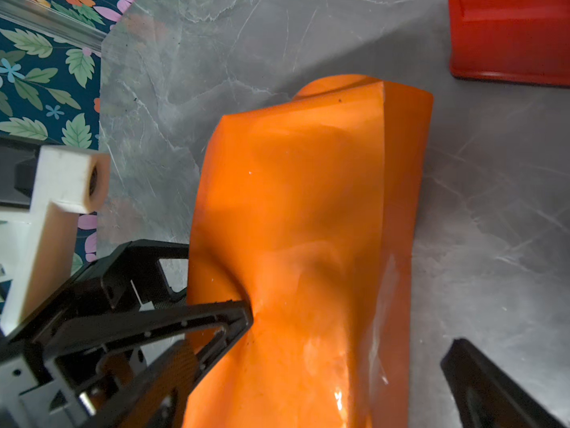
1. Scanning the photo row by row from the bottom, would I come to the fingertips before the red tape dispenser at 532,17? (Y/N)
Y.
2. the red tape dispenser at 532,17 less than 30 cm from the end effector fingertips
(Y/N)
Y.
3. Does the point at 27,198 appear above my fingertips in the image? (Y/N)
Y.
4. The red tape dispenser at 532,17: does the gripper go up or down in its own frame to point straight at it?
Up.
